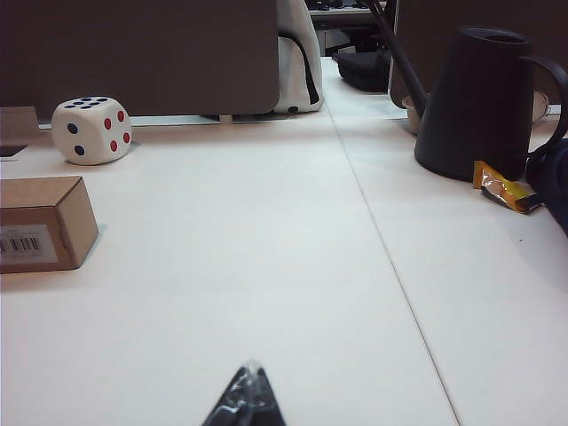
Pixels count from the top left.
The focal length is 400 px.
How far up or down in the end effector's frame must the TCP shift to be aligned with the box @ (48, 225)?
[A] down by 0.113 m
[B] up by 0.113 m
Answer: [A] down by 0.113 m
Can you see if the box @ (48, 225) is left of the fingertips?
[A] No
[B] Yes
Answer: [B] Yes
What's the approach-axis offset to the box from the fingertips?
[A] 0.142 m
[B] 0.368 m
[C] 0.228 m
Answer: [C] 0.228 m
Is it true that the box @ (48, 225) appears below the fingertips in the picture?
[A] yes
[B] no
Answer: [B] no
